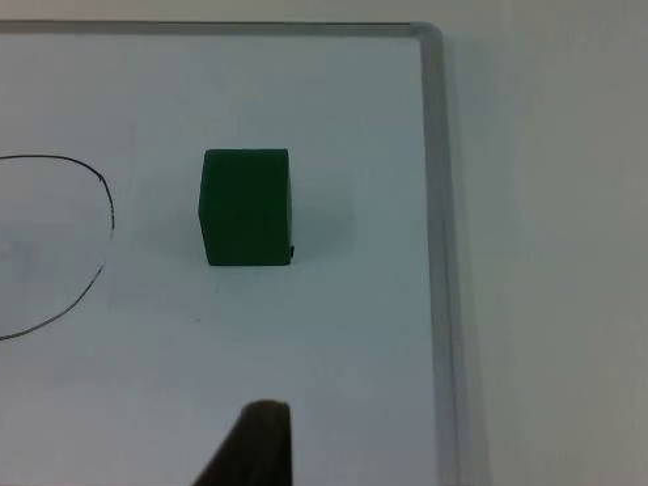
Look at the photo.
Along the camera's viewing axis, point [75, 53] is 60.2 cm out.
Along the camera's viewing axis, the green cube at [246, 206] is 43.0 cm out.
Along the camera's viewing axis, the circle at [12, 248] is 48.5 cm out.
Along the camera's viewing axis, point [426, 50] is 58.9 cm out.
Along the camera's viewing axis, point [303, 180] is 51.2 cm out.
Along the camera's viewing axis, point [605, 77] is 56.9 cm out.
